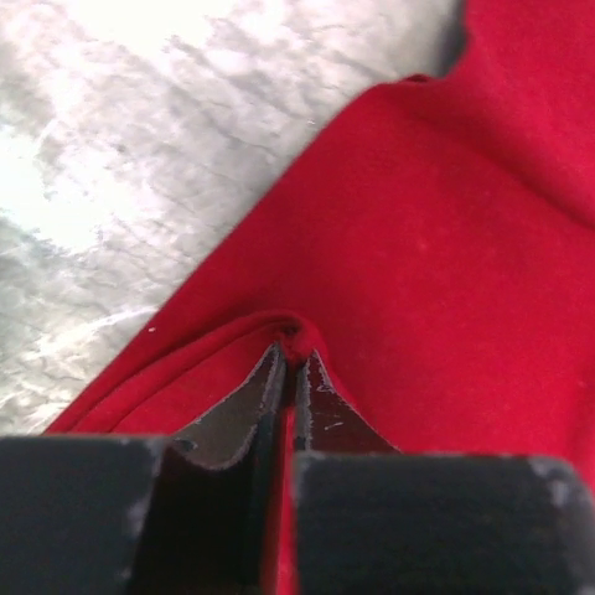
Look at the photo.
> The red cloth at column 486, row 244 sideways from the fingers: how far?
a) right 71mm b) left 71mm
a
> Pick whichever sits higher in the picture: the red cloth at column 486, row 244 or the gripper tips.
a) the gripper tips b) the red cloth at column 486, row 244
b
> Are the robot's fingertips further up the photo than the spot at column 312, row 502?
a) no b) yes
b
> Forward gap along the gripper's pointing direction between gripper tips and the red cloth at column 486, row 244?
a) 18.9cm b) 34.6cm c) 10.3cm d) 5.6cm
d
